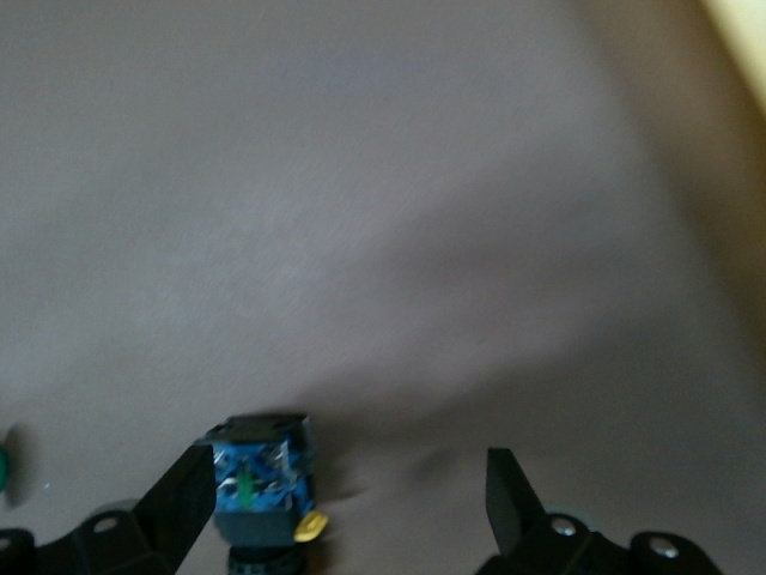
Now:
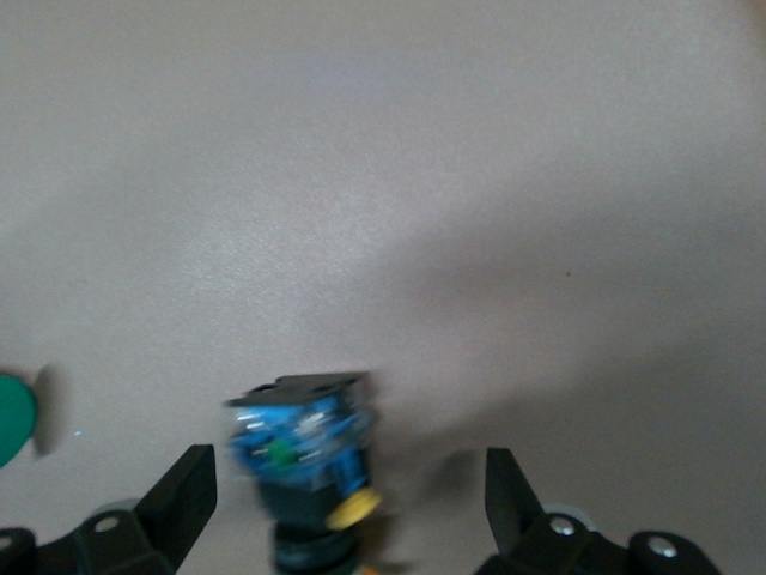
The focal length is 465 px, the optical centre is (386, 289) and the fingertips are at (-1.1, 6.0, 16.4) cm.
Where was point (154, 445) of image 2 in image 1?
[126, 482]
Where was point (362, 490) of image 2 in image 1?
[313, 511]
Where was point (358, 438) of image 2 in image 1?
[307, 467]
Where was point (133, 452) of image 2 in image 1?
[104, 492]
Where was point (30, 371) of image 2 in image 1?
[0, 431]
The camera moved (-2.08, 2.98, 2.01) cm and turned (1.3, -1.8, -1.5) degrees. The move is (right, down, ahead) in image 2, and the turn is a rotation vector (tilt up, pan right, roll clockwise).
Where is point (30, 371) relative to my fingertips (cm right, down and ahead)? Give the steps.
In image 1: (0, 431)
Lens distortion: small
Corrected for the turn = (0, 431) rotated by (-1.3, 1.8, 1.5) degrees = (18, 429)
Parallax in y = 429 - 371 = 58 px
Pixels from centre = 429 - 289 = 140 px
Depth = (focal length · move down - pixels from centre · move ahead) / parallax = (465 · 2.98 - 140 · 2.01) / 58 = (1385.7 - 281.4) / 58 = 1104.3 / 58 = 19.0 cm
Right of the camera ≈ -14.7 cm
Down from the camera ≈ 3.4 cm
Offset = (right, down, depth) - fingertips = (-14.7, 3.4, 19.0) - (-1.1, 6.0, 16.4) = (-13.6, -2.6, 2.6) cm
Is that point where the fingertips would close? no
